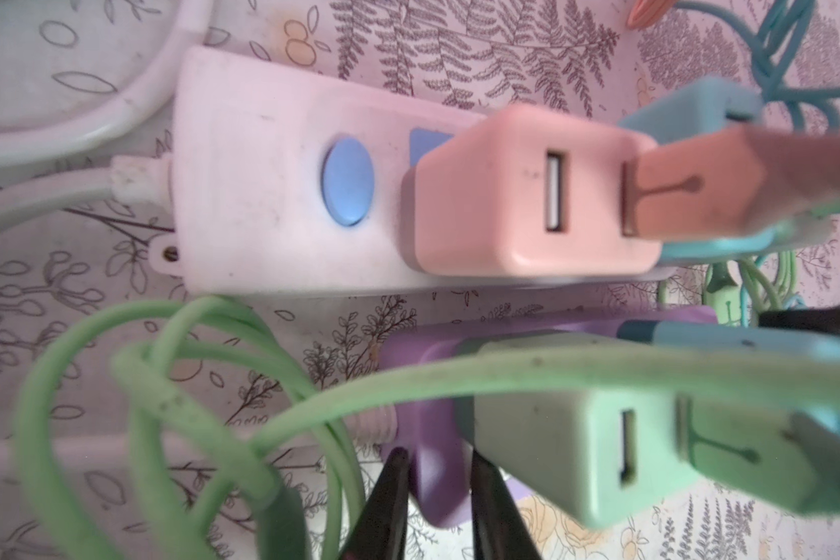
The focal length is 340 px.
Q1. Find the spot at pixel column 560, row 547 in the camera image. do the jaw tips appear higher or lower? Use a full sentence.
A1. The jaw tips are higher in the camera image.

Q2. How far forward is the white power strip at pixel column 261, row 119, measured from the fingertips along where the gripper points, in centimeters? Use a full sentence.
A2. The remaining forward travel before the fingers are even with the white power strip at pixel column 261, row 119 is 2.0 cm.

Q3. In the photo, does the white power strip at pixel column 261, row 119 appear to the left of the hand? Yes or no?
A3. Yes.

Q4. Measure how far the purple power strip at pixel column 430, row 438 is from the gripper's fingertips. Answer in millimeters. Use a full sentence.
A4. Right now, the purple power strip at pixel column 430, row 438 is 11 mm from the gripper tips.

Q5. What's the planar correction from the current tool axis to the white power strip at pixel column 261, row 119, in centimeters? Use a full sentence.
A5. The in-plane displacement from the gripper axis to the white power strip at pixel column 261, row 119 amounts to 3.9 cm to the left and 8.2 cm up.

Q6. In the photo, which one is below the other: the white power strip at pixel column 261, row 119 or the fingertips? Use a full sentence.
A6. In the photo, the fingertips are below the white power strip at pixel column 261, row 119.

